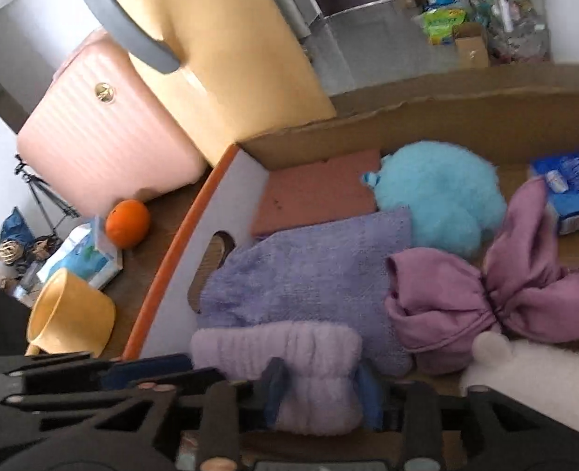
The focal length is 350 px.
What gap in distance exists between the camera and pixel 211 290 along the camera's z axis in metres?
0.233

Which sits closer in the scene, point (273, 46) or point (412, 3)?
point (273, 46)

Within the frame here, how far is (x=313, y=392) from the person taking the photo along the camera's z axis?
0.138 m

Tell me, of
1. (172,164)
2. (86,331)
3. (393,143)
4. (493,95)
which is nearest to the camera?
(493,95)

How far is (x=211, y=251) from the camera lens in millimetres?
252

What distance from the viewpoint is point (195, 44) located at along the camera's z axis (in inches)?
9.32

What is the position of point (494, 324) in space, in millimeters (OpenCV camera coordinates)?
(89, 37, 128)

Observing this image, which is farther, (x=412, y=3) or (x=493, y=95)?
(x=412, y=3)

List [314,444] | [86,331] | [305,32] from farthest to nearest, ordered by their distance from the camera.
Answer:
1. [305,32]
2. [86,331]
3. [314,444]

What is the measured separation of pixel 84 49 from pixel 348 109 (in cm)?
32.4

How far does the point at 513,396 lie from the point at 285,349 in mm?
102

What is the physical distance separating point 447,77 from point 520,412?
38.3 centimetres

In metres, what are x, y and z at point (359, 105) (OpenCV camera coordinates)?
(0.079, -0.155, 0.383)

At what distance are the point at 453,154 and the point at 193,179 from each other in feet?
1.066

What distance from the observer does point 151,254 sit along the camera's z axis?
0.407 meters

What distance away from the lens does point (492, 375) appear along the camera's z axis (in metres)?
0.113

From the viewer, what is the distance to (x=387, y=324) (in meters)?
0.172

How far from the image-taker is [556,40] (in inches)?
43.06

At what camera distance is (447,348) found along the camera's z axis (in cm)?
13.9

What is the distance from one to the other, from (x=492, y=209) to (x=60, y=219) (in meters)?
2.706

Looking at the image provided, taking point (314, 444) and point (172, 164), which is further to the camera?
point (172, 164)

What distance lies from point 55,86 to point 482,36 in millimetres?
1949

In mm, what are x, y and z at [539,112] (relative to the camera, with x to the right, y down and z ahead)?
(168, -93, 184)
